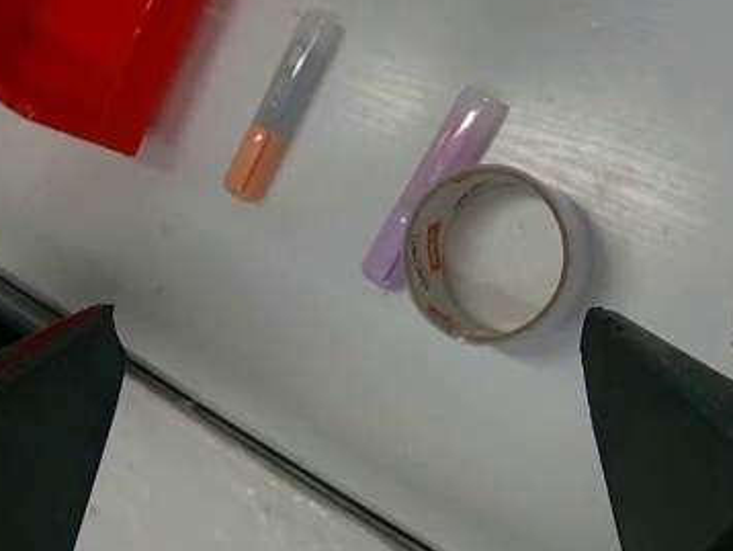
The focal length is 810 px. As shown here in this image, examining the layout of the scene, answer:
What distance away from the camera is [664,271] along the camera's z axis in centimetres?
37.7

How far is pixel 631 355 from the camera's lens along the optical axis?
0.120 meters

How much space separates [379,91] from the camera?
449mm

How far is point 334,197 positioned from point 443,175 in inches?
2.78

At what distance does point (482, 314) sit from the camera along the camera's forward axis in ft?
1.364

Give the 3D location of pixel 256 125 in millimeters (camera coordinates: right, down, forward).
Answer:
(-65, -89, 472)

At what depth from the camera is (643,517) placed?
4.58 inches

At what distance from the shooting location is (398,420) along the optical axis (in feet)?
1.434

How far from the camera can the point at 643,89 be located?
38.3 centimetres

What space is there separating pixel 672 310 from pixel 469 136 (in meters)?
0.133

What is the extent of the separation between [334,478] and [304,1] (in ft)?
0.914

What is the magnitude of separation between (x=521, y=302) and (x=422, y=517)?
4.92 inches

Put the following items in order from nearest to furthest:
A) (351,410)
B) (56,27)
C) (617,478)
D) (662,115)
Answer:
1. (617,478)
2. (662,115)
3. (351,410)
4. (56,27)

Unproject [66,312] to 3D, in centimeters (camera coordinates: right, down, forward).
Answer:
(-20.6, 2.5, 55.7)

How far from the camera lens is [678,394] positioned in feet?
0.331

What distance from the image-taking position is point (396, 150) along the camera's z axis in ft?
1.453

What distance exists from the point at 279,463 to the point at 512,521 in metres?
0.145

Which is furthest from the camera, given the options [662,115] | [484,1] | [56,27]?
[56,27]

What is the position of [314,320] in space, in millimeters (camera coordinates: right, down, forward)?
(-30, 25, 464)

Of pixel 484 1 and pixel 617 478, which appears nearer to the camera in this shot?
pixel 617 478

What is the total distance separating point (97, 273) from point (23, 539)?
45.2 cm

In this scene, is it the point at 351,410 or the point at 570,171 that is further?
the point at 351,410

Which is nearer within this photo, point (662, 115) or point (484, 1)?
point (662, 115)
